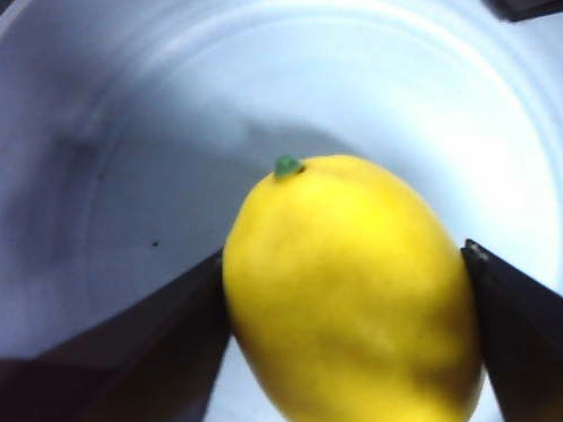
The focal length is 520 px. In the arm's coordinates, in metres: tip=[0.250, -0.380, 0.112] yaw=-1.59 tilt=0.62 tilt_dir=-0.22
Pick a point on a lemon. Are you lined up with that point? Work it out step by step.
Lemon: at (348, 290)
Where the gripper would land if it went straight down: (351, 258)
Error right in the image ≈ -0.005 m
Error up in the image ≈ -0.008 m
Image right, in the arm's axes = (cos(yaw), sin(yaw)) = (cos(-1.59), sin(-1.59)) = (-0.019, -1.000)
Image up, in the arm's axes = (-sin(yaw), cos(yaw)) = (1.000, -0.019)
Move = error right * image right + error up * image up = -0.005 * (-0.019, -1.000) + (-0.008) * (1.000, -0.019) = (-0.008, 0.005) m
Goal = tip + move = (0.250, -0.380) + (-0.008, 0.005) = (0.242, -0.375) m
Length of the move = sqrt((-0.008)^2 + 0.005^2) = 0.009 m
Lined up (within 0.02 m)? 0.009 < 0.02, so yes
